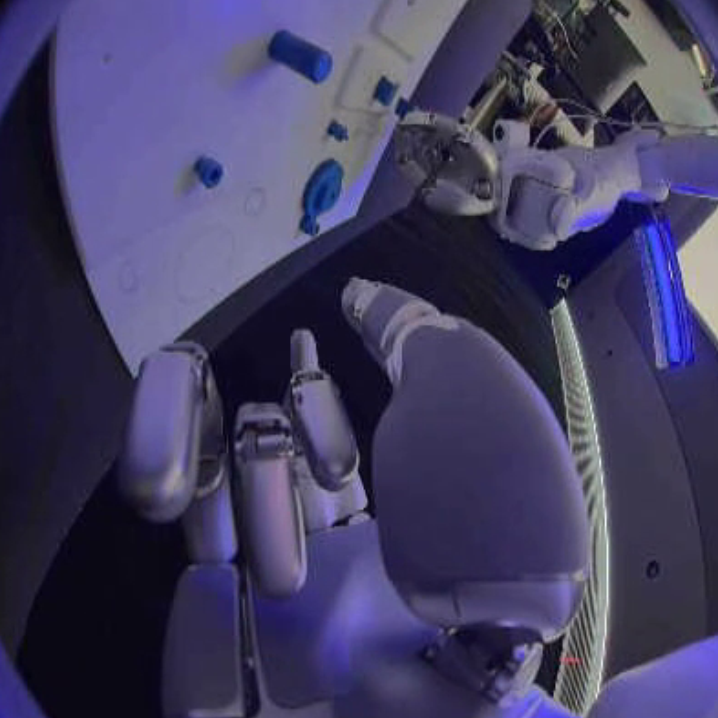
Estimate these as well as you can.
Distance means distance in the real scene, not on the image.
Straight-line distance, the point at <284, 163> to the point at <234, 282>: 4.5 in.
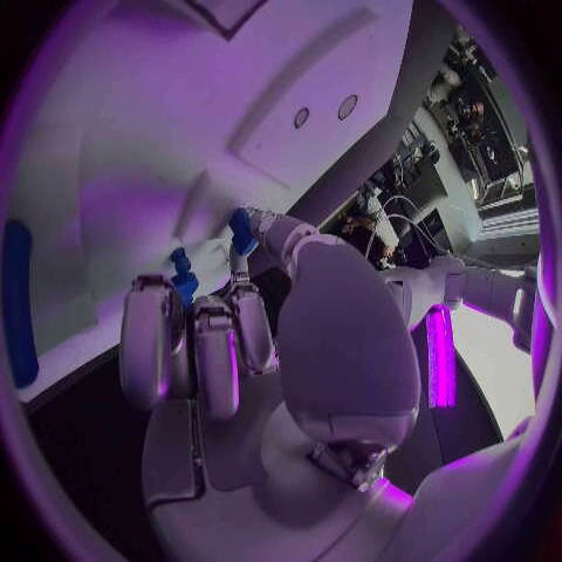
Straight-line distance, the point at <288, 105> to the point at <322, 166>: 4.7 in.
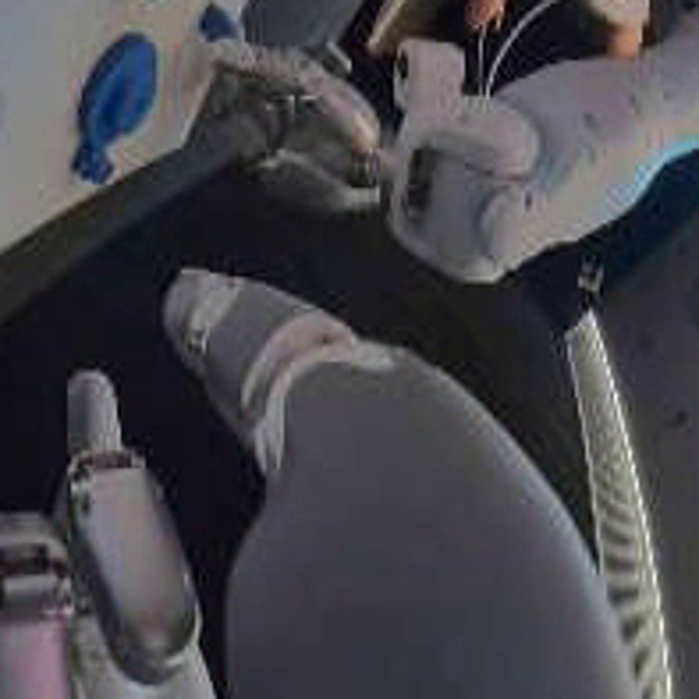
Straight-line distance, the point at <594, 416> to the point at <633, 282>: 27.9 in.
